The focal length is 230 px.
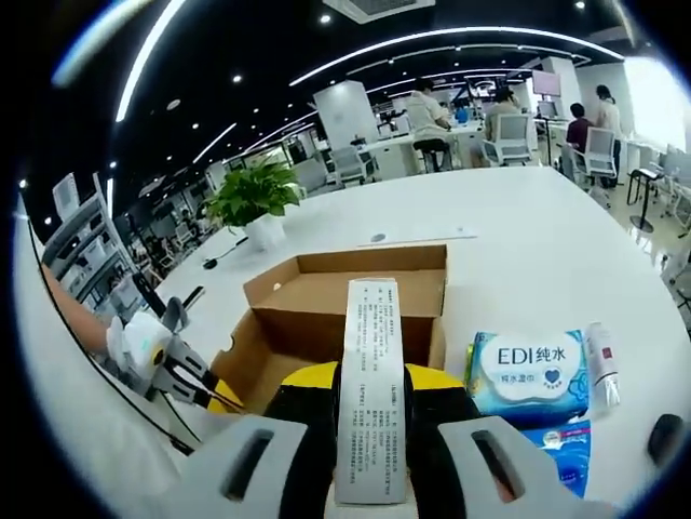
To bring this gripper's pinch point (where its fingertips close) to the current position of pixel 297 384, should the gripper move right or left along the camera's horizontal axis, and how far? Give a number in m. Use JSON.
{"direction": "left", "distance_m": 0.038}

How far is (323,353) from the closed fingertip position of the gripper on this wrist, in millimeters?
212

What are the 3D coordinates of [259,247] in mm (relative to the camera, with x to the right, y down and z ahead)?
(-385, -65, 796)

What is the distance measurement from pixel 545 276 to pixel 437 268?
0.202 metres

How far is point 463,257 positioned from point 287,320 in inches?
13.27

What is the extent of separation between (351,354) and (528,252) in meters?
0.430

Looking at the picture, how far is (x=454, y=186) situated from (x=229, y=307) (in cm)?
83.2

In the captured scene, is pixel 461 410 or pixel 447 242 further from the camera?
pixel 447 242

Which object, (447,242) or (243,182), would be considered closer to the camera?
(447,242)

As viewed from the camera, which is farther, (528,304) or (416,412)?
(528,304)

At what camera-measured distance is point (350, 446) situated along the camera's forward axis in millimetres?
67

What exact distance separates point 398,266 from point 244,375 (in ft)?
1.020

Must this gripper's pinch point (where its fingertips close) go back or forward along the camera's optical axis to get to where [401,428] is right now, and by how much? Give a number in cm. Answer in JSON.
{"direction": "back", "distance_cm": 5.6}

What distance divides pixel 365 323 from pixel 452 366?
21.4cm

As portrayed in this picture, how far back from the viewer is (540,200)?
19.66 inches

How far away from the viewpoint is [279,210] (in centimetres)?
72.7

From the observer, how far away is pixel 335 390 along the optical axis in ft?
0.272

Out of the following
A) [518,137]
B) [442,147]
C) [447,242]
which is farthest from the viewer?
[442,147]

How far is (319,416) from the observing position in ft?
0.207

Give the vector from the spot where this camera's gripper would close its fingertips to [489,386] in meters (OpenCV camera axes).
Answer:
(0.105, 0.057, 0.037)

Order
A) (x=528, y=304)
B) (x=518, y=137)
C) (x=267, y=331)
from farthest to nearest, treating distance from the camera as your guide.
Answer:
(x=518, y=137) → (x=267, y=331) → (x=528, y=304)

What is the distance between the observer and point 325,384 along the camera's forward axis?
3.23 inches

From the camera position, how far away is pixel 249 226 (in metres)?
0.733

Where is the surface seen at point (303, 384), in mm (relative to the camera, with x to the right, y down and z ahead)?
(-24, 48, 81)

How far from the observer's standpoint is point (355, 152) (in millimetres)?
3114

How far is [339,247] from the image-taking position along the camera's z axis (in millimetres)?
617

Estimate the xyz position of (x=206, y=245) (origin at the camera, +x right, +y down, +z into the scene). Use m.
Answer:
(-1.087, -0.128, 1.328)
